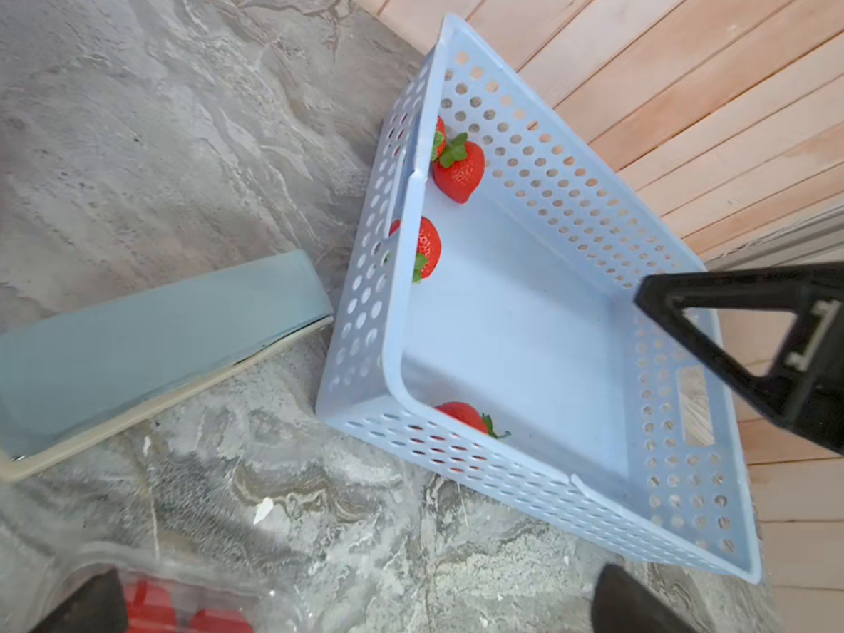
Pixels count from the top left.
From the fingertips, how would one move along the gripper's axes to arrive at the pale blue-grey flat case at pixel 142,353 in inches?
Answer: left 2.8 inches, up 0.2 inches, forward 3.0 inches
